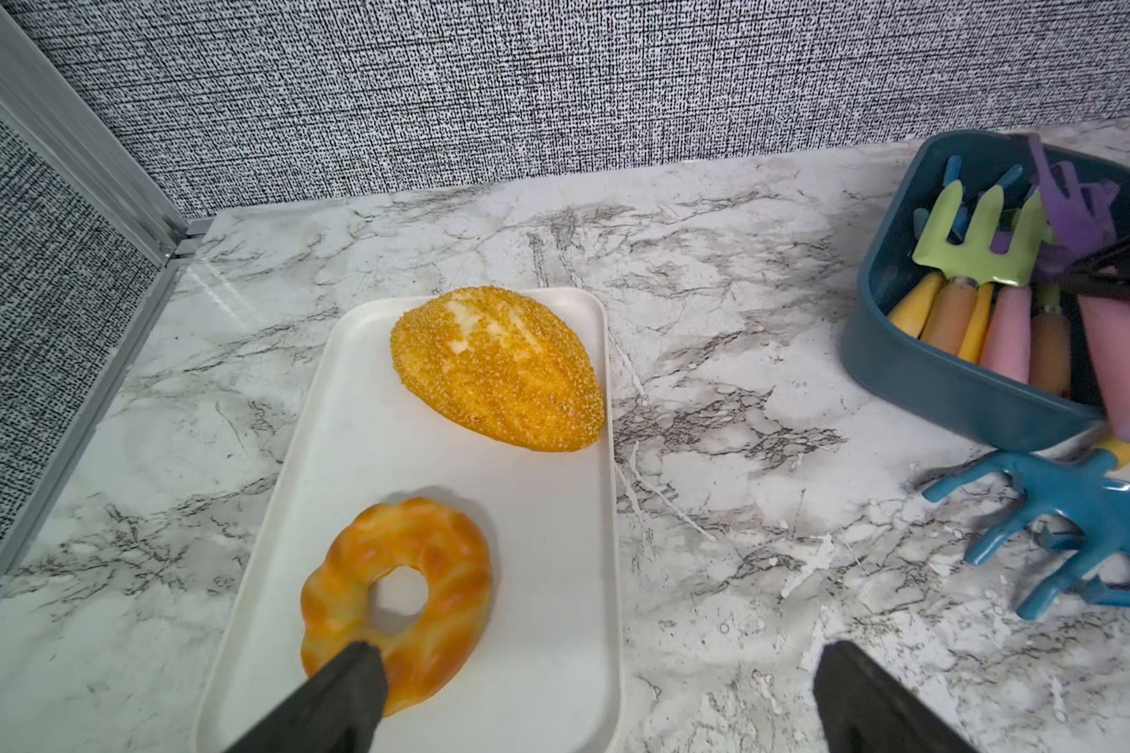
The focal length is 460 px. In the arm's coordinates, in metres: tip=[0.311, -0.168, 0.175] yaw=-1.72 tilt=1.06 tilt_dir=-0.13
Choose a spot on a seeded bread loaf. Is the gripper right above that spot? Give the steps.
Seeded bread loaf: pixel (495, 368)
Spot straight below the gripper: (599, 700)
Offset right in the picture ≈ -0.062 m
Offset up in the picture ≈ 0.162 m
Picture right, in the arm's axes = (cos(yaw), sin(yaw)) = (cos(-1.72), sin(-1.72)) = (-0.149, -0.989)
Picture up, in the arm's axes = (-sin(yaw), cos(yaw)) = (0.989, -0.149)
Move = offset right · picture right + offset up · picture up = -0.062 · (-0.149, -0.989) + 0.162 · (0.989, -0.149) = (0.169, 0.037) m
Target = tip + move = (0.311, -0.168) + (0.169, 0.037) = (0.480, -0.131) m
Distance to move = √(0.169² + 0.037²) = 0.173 m
Lined up (within 0.02 m)? 0.173 ≥ 0.02, so no
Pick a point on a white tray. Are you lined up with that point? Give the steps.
White tray: pixel (560, 552)
Spot straight below the gripper: (599, 700)
Offset right in the picture ≈ -0.023 m
Offset up in the picture ≈ 0.070 m
Picture right, in the arm's axes = (cos(yaw), sin(yaw)) = (cos(-1.72), sin(-1.72)) = (-0.149, -0.989)
Picture up, in the arm's axes = (-sin(yaw), cos(yaw)) = (0.989, -0.149)
Move = offset right · picture right + offset up · picture up = -0.023 · (-0.149, -0.989) + 0.070 · (0.989, -0.149) = (0.073, 0.012) m
Target = tip + move = (0.311, -0.168) + (0.073, 0.012) = (0.384, -0.156) m
Distance to move = √(0.073² + 0.012²) = 0.074 m
Lined up (within 0.02 m)? 0.074 ≥ 0.02, so no
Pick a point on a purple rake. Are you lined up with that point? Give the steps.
Purple rake: pixel (1073, 210)
Spot straight below the gripper: (599, 700)
Offset right in the picture ≈ 0.320 m
Offset up in the picture ≈ 0.258 m
Picture right, in the arm's axes = (cos(yaw), sin(yaw)) = (cos(-1.72), sin(-1.72)) = (-0.149, -0.989)
Picture up, in the arm's axes = (-sin(yaw), cos(yaw)) = (0.989, -0.149)
Move = offset right · picture right + offset up · picture up = 0.320 · (-0.149, -0.989) + 0.258 · (0.989, -0.149) = (0.207, -0.355) m
Target = tip + move = (0.311, -0.168) + (0.207, -0.355) = (0.518, -0.523) m
Distance to move = √(0.207² + (-0.355)²) = 0.411 m
Lined up (within 0.02 m)? 0.411 ≥ 0.02, so no
